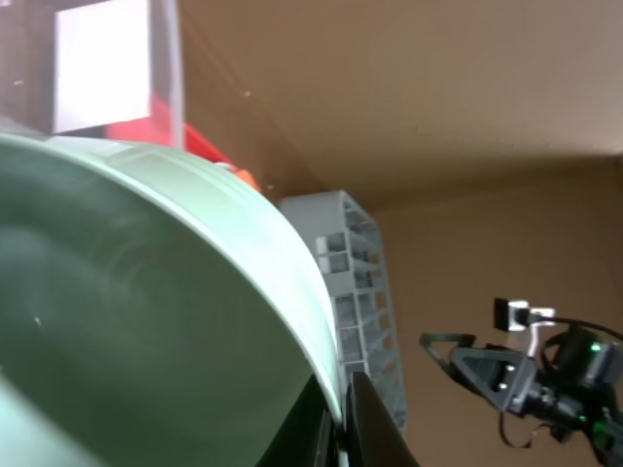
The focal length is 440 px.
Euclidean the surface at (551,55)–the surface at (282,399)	28.0 inches
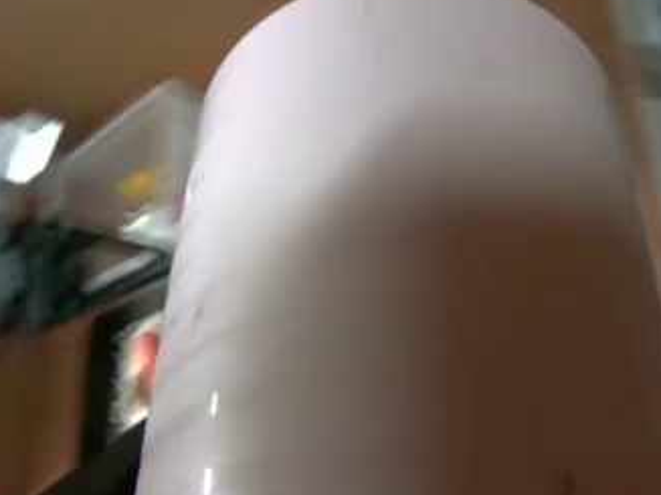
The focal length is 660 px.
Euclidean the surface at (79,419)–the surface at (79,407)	0.6 inches
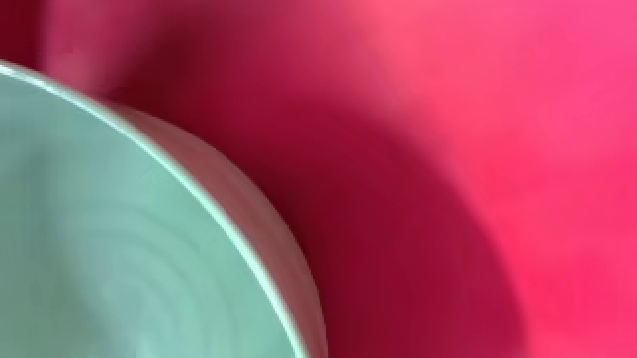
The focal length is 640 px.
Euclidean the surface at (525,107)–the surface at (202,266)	2.8 inches
